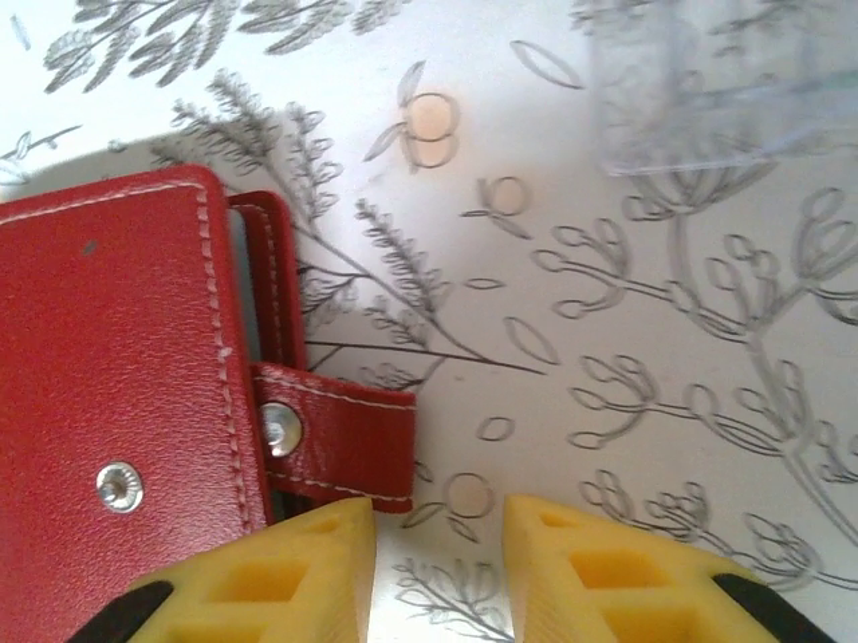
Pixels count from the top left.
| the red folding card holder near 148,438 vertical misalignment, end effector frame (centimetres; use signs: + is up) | 1.5 |
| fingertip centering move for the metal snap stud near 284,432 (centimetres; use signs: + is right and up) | (-2.7, 1.7) |
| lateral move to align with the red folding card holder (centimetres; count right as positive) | -5.1 |
